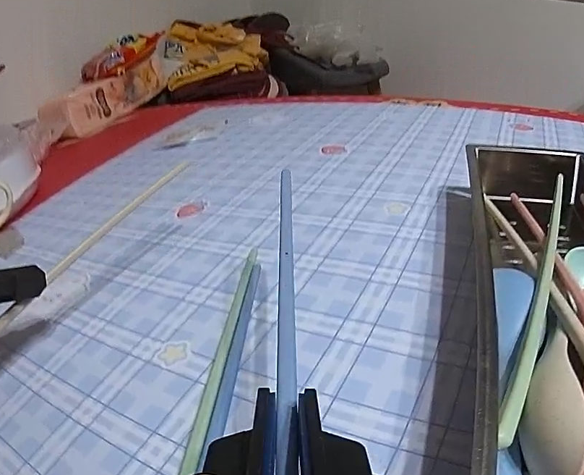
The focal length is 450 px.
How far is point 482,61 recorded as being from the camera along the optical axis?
3.692ft

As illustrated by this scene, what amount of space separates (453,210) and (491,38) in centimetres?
104.3

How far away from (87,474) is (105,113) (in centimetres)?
76.4

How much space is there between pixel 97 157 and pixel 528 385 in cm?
61.8

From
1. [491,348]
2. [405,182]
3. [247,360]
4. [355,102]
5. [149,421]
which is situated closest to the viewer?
[491,348]

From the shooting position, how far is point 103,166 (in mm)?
554

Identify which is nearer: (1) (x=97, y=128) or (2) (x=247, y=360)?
(2) (x=247, y=360)

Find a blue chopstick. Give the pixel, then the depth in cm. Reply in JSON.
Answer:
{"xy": [287, 268], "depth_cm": 19.8}

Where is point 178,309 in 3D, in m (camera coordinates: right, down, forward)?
(-0.068, 0.043, 0.260)

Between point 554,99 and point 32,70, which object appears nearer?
point 32,70

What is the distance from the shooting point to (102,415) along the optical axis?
19.3 centimetres

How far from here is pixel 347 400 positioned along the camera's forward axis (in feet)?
0.602

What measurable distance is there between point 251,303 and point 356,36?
1.028m

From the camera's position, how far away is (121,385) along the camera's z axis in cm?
21.0

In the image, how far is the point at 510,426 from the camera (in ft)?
0.417

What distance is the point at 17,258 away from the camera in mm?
367

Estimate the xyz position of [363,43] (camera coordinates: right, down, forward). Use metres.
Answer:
(0.190, -0.517, 1.091)

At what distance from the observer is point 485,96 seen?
117.2 cm
